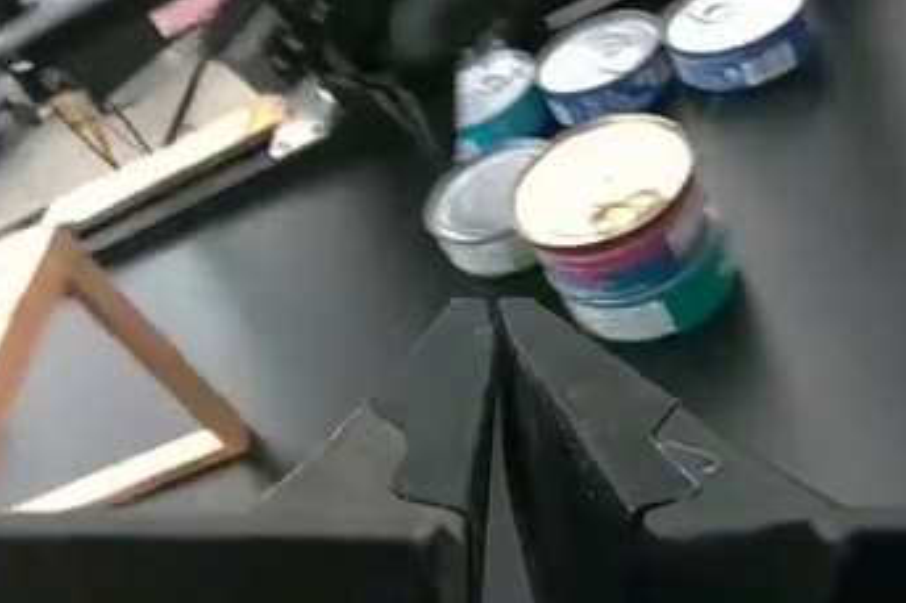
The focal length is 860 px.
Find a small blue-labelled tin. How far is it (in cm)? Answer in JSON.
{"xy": [499, 98], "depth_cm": 56.8}
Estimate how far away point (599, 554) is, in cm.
6.6
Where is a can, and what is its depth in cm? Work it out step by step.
Location: (604, 69)
Edge pixels: (538, 83), (665, 51)
Size in pixels = √((665 - 538)² + (83 - 51)²) = 131 px
True size ≈ 8.2 cm
Depth = focal length · true size / size in pixels = 860 · 8.2 / 131 = 53.8 cm
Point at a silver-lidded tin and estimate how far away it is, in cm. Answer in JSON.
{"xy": [470, 201], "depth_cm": 49.6}
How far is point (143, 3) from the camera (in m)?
0.98
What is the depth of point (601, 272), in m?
0.37
